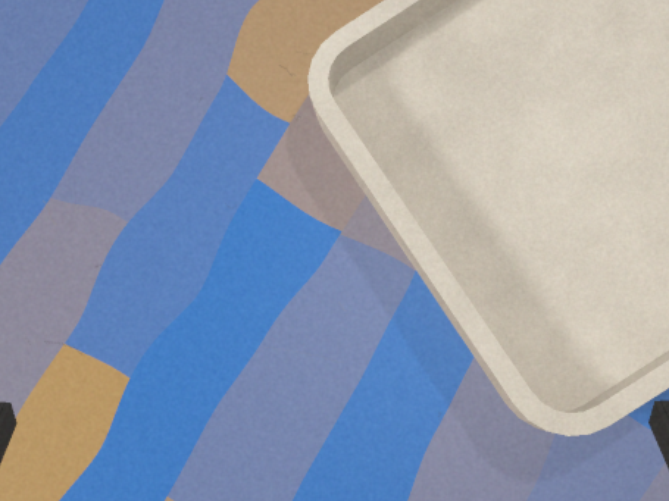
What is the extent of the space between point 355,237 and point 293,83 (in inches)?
2.56

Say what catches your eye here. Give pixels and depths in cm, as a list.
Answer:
- tray (569,177): 31.1 cm

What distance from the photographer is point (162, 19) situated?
33.8cm

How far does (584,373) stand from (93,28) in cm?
22.9

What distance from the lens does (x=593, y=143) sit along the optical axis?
12.29 inches

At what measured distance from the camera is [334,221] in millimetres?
319

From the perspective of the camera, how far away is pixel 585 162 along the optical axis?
31.1 cm

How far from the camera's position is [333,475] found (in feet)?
0.997

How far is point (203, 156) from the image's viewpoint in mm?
327

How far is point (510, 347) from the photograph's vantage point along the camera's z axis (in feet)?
0.994

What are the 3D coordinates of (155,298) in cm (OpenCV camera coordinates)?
(-6.7, 1.8, 31.9)

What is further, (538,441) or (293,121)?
(293,121)

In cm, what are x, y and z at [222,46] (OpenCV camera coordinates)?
(-4.4, -8.0, 33.4)

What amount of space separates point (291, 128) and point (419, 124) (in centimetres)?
4.8

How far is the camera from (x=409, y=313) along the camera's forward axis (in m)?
0.311

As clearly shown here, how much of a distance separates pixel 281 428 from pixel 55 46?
0.176 m
